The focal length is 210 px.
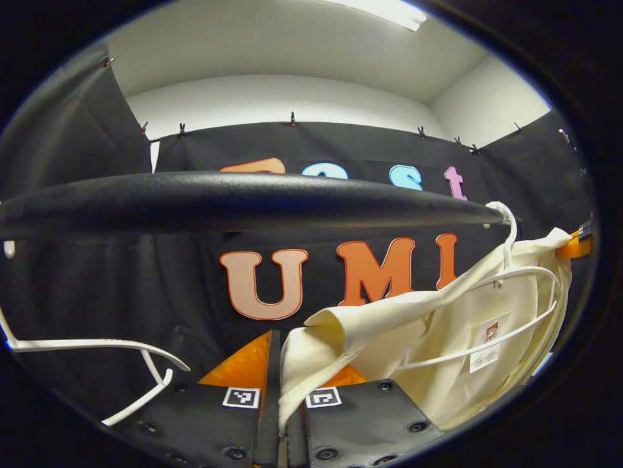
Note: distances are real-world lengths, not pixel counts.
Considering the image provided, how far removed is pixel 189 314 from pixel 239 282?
29.8 centimetres

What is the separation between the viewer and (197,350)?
2.266 ft

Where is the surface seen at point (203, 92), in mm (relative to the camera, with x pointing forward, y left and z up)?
(958, 686, 1116)

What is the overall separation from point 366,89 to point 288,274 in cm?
172.1

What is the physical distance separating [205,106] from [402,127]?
1.267 m

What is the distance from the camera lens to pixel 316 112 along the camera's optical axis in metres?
1.024

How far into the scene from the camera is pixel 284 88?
3.445 ft

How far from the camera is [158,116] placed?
33.71 inches

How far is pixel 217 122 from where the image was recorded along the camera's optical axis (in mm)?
913

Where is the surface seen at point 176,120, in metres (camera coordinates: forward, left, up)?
(0.872, 0.778, 0.792)

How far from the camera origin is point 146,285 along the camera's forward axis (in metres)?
0.589

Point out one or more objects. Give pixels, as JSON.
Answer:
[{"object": "cream garment", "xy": [452, 324]}]

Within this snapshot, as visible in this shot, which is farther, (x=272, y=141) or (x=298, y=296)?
(x=272, y=141)

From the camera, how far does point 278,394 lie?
0.200ft

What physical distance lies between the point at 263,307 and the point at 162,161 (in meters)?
0.965

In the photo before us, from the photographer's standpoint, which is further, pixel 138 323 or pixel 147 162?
pixel 147 162

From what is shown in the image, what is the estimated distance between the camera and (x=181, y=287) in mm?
736

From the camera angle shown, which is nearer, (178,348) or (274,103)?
(178,348)
